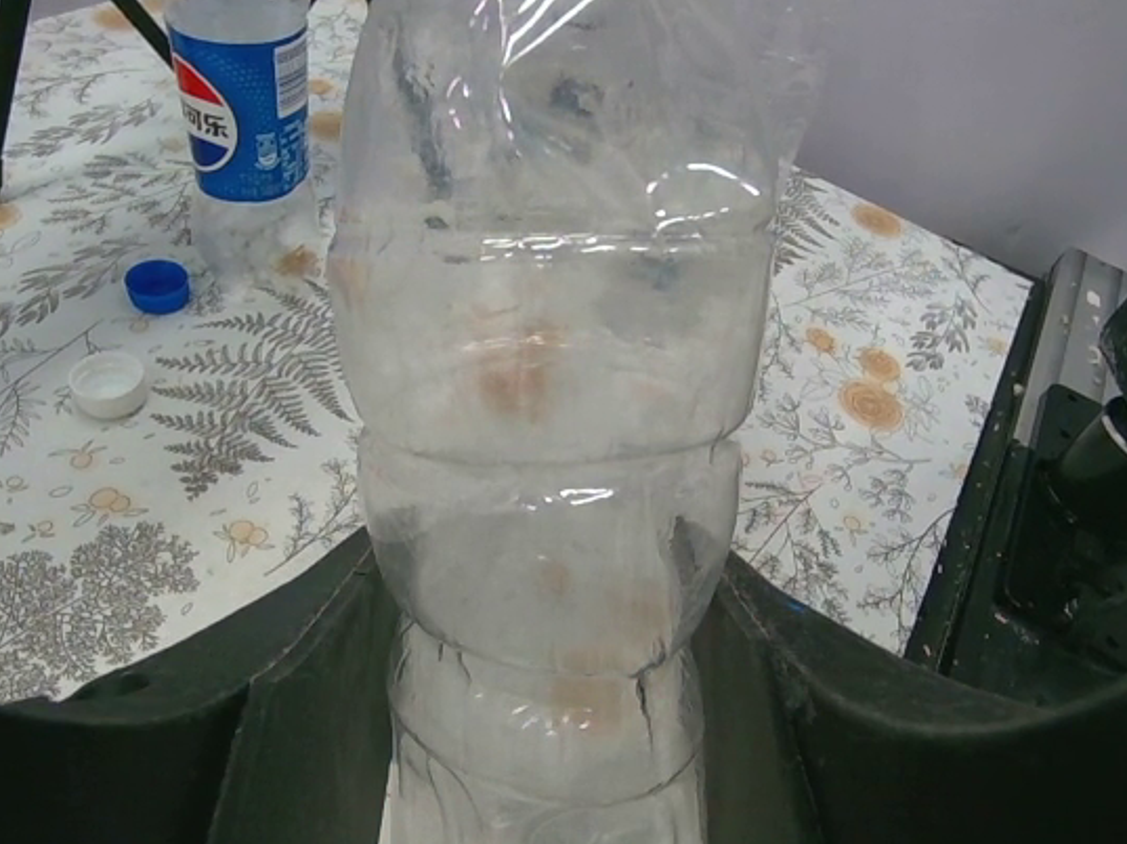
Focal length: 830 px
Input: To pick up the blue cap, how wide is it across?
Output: 0.029 meters
